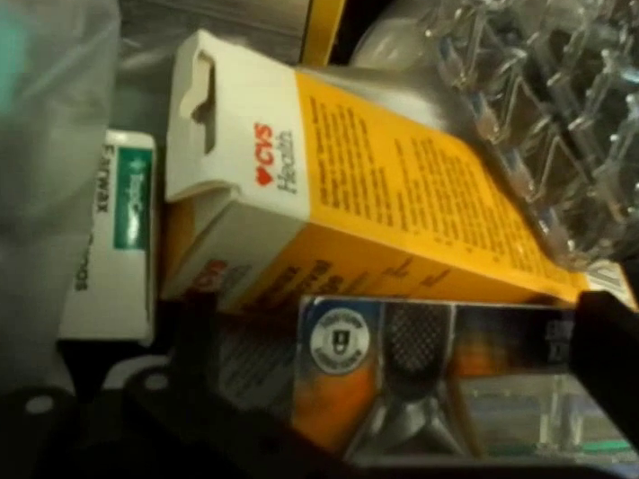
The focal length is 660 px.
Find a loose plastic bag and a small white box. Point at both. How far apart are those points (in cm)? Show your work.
Loose plastic bag: pixel (24, 215), depth ≈ 11.8 cm
Small white box: pixel (119, 269), depth ≈ 13.2 cm
Offset across the image ≈ 1.7 cm
Depth offset = 13.2 − 11.8 = 1.4 cm
Total distance = √(offset across the image² + depth offset²) = √(1.7² + 1.4²) = 2.2 cm
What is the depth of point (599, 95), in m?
0.17
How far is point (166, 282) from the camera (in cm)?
14.1
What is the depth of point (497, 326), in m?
0.16
